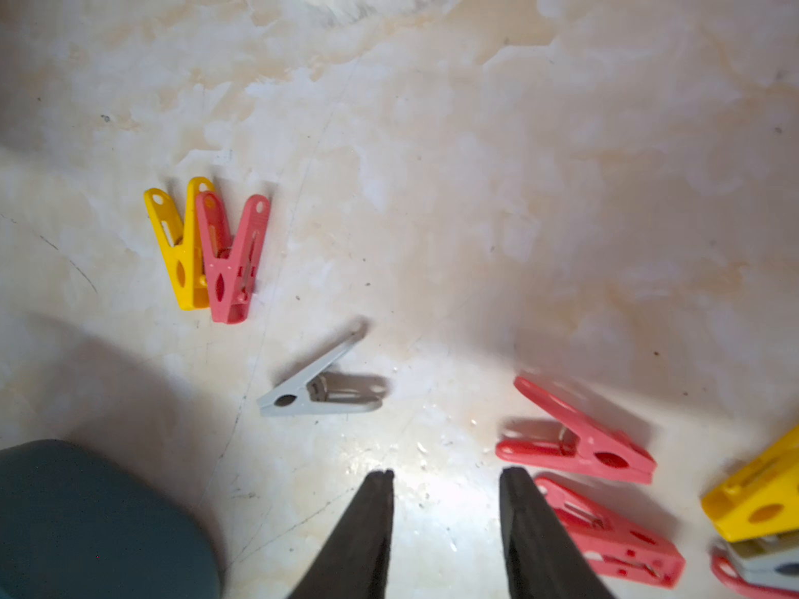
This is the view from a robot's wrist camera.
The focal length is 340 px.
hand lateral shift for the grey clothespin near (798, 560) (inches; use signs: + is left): -4.6
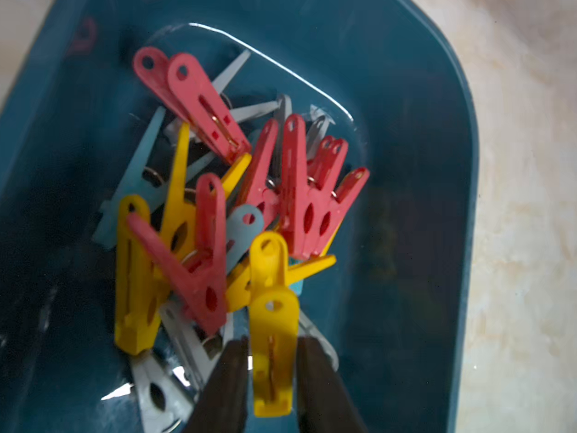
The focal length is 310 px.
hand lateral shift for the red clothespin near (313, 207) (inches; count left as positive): -0.7
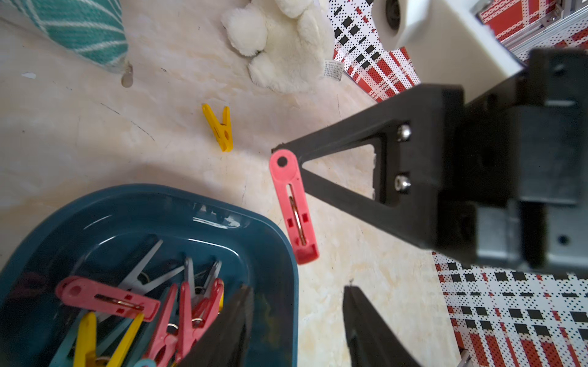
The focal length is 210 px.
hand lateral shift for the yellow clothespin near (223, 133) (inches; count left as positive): 3.3
